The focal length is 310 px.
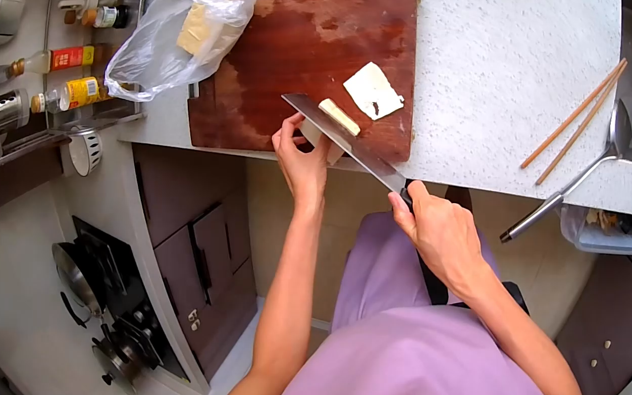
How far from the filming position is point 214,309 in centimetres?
128.8

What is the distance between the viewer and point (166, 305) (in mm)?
969

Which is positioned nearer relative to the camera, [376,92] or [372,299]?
[376,92]

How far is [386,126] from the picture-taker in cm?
42.7

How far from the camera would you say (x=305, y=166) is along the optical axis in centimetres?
40.2

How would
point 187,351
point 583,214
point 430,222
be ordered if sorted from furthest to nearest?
point 187,351 → point 583,214 → point 430,222

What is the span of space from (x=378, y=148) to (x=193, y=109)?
1.138ft

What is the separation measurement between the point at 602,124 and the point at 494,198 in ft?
3.041

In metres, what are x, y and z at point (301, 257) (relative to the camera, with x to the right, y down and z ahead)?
(-0.019, 0.075, 0.387)

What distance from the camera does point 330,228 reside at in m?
1.478

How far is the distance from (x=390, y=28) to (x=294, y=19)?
14.5cm

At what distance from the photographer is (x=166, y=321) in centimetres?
98.2

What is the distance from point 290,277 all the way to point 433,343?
0.189 m

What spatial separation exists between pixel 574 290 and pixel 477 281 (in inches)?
64.25

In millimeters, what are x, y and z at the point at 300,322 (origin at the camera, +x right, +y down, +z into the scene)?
(-24, 159, 373)

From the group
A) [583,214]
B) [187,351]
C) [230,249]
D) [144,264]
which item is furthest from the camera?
[230,249]

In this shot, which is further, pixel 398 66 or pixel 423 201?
pixel 398 66

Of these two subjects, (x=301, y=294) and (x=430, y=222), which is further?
(x=301, y=294)

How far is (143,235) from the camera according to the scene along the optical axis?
2.792 feet

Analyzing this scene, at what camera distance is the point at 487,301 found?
11.13 inches

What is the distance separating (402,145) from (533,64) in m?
0.238

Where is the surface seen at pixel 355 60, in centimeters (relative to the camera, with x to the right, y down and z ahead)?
(5.2, -19.2, 40.6)

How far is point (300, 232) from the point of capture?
38.9 centimetres
